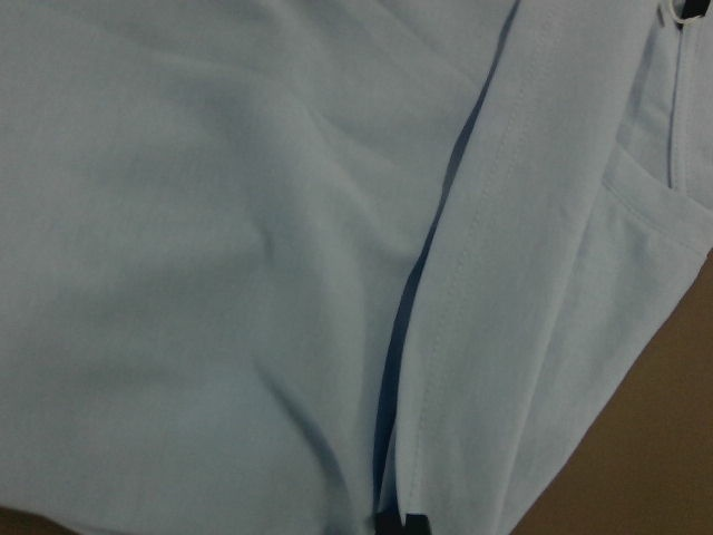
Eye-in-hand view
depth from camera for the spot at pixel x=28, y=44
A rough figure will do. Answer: 15 cm
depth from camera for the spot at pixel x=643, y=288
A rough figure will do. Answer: 20 cm
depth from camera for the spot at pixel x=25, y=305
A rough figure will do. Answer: 14 cm
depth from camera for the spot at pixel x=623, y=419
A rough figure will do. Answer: 19 cm
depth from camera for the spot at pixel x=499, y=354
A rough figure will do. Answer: 17 cm
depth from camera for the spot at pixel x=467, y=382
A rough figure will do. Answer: 17 cm
